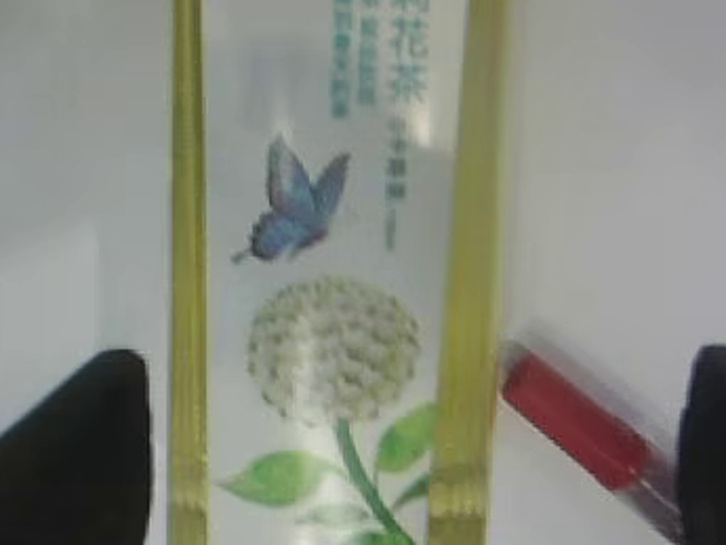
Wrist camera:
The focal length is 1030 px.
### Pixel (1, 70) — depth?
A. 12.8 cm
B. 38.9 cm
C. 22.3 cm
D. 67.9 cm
C

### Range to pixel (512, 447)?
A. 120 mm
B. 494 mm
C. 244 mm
C

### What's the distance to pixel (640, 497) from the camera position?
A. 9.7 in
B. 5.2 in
A

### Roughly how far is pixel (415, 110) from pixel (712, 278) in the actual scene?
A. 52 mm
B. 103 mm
B

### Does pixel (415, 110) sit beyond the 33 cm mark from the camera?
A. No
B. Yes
A

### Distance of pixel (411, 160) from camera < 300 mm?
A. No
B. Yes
B

